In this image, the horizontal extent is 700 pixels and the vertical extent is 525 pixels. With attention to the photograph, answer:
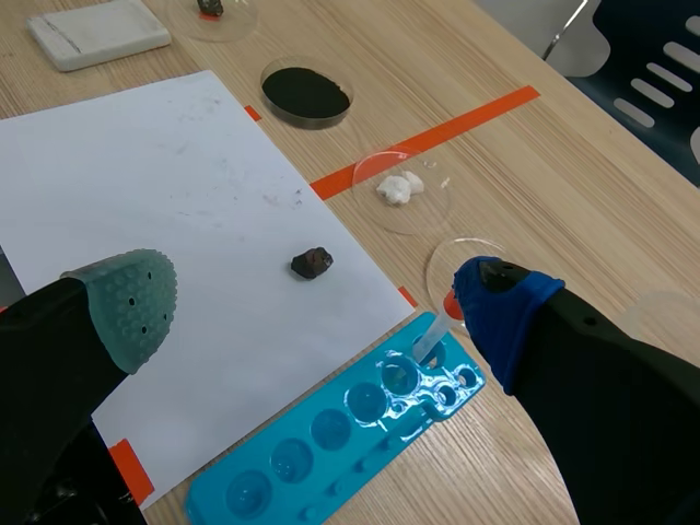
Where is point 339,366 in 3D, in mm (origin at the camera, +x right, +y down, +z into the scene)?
(-12, 73, 291)

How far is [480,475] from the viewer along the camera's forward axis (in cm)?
27.5

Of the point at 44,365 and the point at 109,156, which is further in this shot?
the point at 109,156

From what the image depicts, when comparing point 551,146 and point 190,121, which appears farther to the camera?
point 551,146

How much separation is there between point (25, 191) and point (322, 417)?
0.875ft

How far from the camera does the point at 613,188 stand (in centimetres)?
45.0

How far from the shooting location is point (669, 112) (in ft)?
3.36

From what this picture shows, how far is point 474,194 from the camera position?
0.40 m

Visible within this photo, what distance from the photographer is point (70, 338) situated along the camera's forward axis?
0.277 ft

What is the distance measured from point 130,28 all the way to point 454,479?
0.46 m

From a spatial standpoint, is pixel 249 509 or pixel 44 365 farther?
pixel 249 509

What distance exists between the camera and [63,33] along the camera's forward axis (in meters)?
0.37

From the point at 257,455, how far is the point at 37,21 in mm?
411

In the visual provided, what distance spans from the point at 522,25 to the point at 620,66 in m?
0.26

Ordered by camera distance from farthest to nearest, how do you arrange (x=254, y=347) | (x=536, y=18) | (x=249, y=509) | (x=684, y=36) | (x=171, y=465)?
(x=536, y=18)
(x=684, y=36)
(x=254, y=347)
(x=171, y=465)
(x=249, y=509)

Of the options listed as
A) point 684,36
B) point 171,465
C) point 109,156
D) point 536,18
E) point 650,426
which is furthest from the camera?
point 536,18

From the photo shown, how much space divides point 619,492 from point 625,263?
15.34 inches

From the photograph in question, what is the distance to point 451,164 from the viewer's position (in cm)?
41.3

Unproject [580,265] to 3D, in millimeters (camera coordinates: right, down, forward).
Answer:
(202, 5, 386)

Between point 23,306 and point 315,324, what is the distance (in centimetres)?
22.8

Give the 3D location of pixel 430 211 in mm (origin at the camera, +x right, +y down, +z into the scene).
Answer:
(64, -43, 377)

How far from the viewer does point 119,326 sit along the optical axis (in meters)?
0.10

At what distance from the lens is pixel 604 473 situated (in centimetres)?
7.5
